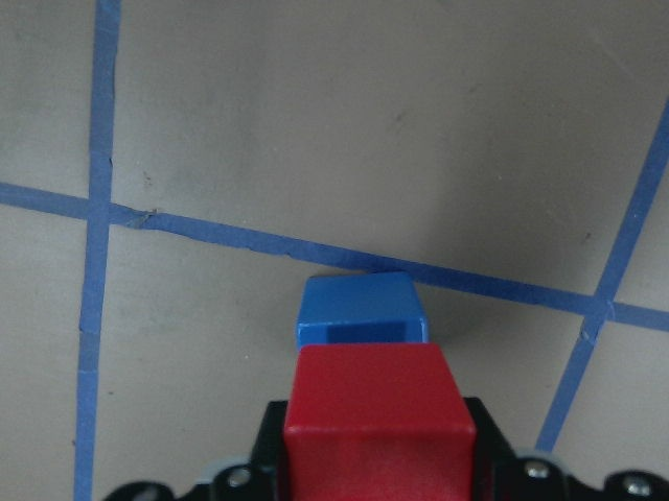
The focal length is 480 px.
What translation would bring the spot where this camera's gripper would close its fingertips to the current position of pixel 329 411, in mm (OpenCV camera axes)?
(-14, -16, -30)

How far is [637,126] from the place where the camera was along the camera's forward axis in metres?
0.206

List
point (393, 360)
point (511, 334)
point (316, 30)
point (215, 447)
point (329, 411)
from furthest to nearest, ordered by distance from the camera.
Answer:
1. point (215, 447)
2. point (511, 334)
3. point (316, 30)
4. point (393, 360)
5. point (329, 411)

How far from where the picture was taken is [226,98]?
0.204 m

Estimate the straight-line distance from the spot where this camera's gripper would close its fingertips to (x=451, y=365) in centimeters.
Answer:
9.2

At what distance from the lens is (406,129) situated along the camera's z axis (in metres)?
0.207

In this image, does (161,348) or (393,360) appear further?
(161,348)

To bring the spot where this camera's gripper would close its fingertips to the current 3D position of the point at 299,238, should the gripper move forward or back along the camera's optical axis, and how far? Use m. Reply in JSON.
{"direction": "forward", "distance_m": 0.062}

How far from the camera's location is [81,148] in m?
0.211

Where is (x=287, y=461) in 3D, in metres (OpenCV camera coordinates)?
(-0.014, 0.056, 0.126)

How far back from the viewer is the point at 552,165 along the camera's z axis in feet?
0.693

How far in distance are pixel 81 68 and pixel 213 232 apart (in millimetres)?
87

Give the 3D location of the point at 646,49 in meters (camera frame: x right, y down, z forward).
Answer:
(0.126, -0.081, 0.197)

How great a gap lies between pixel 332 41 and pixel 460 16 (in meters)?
0.052

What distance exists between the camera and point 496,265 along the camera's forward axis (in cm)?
22.5

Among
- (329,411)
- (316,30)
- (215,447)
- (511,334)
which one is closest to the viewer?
(329,411)

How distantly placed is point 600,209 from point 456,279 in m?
0.071

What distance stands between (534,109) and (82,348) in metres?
0.240

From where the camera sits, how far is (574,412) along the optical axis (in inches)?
9.78

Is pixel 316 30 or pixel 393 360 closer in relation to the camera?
pixel 393 360

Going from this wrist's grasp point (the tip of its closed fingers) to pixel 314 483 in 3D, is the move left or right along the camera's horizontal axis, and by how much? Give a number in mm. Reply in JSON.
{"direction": "left", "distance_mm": 18}

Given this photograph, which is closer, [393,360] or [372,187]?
[393,360]

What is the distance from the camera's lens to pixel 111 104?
20.5 cm

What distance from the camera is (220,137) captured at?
0.686ft

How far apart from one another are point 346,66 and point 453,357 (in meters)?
0.146

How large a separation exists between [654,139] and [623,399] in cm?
13.0

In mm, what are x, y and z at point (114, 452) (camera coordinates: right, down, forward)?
(-121, 110, 258)
